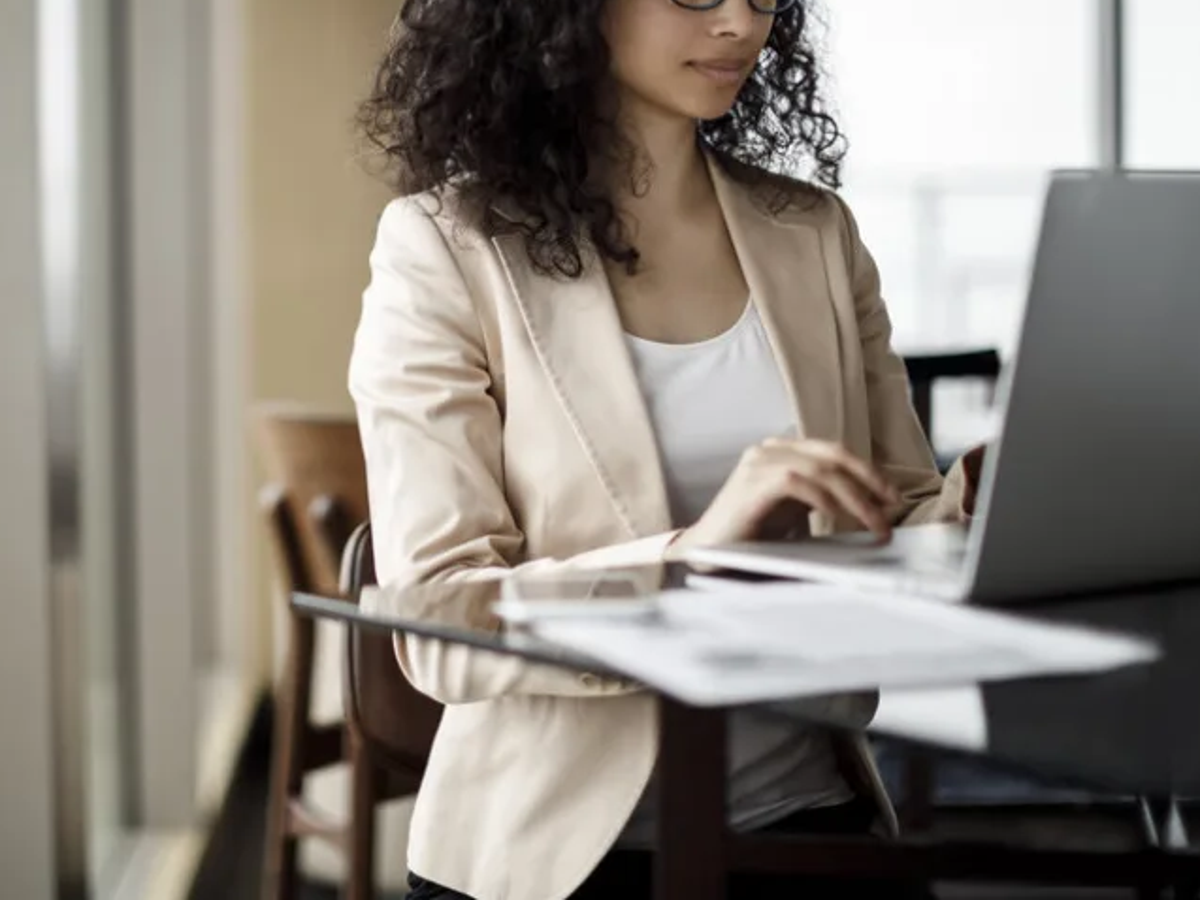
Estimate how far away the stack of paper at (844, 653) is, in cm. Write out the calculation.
Opposite edges: (530, 618), (1157, 653)
True size ≈ 34.4 cm
Size in pixels = √((1157 − 530)² + (653 − 618)²) = 628 px
Focal length ≈ 1780 px
Depth = focal length × true size / size in pixels = 1780 × 34.4 / 628 = 97.5 cm
